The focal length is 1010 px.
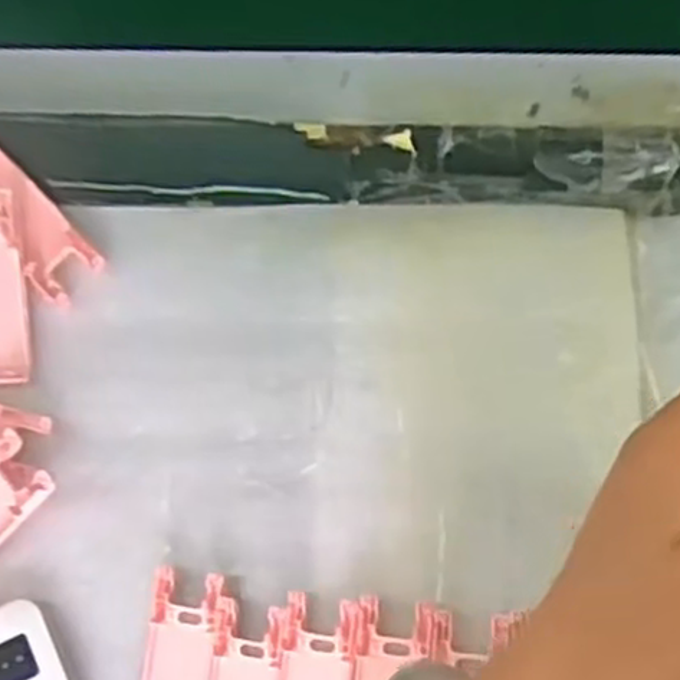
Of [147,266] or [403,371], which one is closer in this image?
[403,371]

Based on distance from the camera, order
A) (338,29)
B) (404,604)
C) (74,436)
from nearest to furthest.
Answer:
(404,604), (74,436), (338,29)

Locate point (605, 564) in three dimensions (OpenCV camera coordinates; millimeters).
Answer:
(65, 55, 239)

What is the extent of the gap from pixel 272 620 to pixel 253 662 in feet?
0.092

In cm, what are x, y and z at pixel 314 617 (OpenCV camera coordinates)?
(-1.4, 14.6, 52.0)

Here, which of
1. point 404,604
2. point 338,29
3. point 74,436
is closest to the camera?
point 404,604

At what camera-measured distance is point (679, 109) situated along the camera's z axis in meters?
0.537

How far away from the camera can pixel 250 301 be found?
1.875ft

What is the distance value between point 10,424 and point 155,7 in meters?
0.324

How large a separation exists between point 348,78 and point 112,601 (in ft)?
1.034

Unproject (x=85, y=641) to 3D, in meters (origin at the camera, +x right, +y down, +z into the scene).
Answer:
(-0.139, 0.166, 0.553)

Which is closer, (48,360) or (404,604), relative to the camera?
(404,604)

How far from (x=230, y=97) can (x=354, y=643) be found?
31.1 centimetres

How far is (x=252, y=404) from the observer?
0.559 metres

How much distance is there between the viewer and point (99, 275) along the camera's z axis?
1.964ft

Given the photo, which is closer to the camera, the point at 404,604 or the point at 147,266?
the point at 404,604

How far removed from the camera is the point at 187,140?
1.980 feet

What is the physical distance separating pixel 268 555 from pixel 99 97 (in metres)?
0.280

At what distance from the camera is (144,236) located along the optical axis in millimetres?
597

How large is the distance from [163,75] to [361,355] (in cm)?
20.6

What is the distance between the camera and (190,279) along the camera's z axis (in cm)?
58.5

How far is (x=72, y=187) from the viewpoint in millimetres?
609

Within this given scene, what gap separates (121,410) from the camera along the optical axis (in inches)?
22.88
